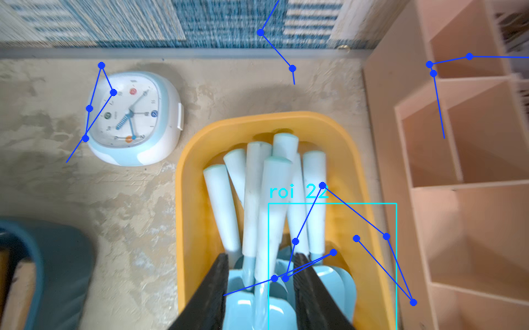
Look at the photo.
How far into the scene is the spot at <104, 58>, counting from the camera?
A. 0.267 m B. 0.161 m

A. 0.267 m

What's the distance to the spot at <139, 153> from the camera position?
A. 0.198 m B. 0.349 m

A. 0.198 m

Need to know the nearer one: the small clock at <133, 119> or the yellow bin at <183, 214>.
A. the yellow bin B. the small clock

A. the yellow bin

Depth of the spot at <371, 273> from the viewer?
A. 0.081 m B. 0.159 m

B. 0.159 m

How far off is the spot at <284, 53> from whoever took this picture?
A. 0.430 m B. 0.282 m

B. 0.282 m

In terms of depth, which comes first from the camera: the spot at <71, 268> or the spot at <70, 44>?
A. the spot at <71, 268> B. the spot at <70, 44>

A. the spot at <71, 268>

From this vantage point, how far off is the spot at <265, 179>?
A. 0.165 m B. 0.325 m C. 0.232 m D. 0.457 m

A. 0.165 m

